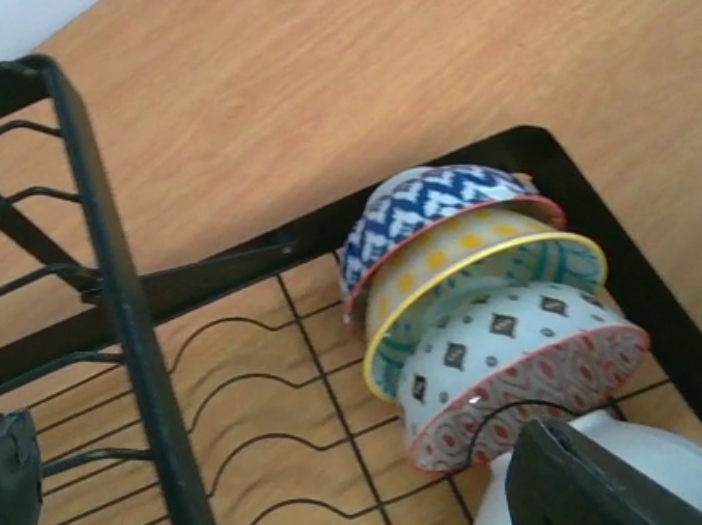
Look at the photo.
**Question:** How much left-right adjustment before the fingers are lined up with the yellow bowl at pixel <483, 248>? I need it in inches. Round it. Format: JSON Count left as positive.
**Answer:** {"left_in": -3}

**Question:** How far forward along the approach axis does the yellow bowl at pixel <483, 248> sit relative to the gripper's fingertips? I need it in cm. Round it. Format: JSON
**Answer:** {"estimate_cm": 17}

